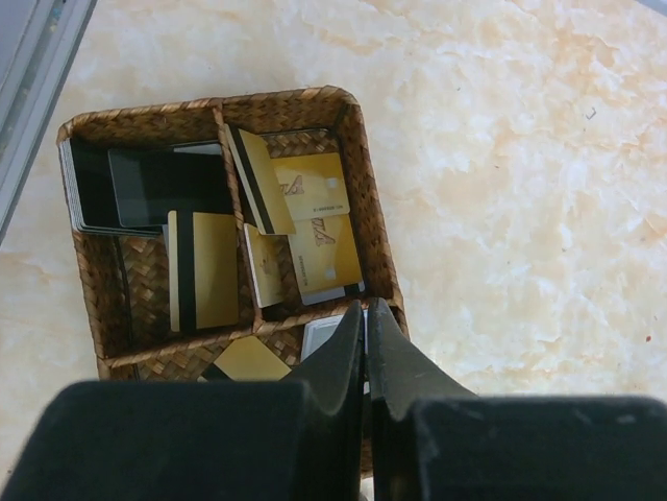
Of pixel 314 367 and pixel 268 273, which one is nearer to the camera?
pixel 314 367

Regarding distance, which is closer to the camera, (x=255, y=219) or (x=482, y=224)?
(x=255, y=219)

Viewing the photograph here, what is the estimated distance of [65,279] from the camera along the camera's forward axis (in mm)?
345

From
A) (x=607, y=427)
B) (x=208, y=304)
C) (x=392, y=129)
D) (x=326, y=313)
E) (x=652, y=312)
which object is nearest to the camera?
(x=607, y=427)

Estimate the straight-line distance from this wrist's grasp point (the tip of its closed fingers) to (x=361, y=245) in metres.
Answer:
0.238

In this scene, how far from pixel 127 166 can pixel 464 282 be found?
0.943 feet

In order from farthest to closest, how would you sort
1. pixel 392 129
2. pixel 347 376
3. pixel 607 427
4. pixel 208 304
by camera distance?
pixel 392 129
pixel 208 304
pixel 347 376
pixel 607 427

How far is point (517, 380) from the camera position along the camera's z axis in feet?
1.329

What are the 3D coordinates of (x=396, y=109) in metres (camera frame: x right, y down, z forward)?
(0.058, -0.129, 0.408)

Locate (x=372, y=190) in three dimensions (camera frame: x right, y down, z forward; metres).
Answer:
(0.028, -0.042, 0.318)

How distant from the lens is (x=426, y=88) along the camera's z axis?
41.6 centimetres

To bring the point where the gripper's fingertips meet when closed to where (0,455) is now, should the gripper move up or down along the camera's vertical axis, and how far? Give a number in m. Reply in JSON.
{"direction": "down", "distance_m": 0.122}

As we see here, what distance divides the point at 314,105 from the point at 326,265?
12.7cm

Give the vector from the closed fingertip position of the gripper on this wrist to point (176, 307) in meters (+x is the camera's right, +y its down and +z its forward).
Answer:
(-0.123, 0.021, 0.182)

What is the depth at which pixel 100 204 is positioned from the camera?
29.2 centimetres

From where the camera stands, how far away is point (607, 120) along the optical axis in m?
0.454

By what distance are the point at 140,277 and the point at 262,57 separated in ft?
0.678

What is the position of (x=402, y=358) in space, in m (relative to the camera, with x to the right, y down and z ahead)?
(0.015, 0.023, 0.093)

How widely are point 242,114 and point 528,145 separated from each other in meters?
0.279

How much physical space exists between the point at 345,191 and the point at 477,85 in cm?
17.6

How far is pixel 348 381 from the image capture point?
3.24 inches

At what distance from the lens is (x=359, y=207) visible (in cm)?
37.3

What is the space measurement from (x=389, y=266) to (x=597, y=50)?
364mm

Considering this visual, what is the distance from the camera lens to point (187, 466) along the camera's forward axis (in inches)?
1.22

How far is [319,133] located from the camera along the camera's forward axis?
39.1cm

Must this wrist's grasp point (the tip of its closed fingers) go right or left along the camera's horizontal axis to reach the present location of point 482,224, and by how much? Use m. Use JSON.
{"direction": "right", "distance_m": 0.128}

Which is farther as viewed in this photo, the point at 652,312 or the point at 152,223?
the point at 652,312
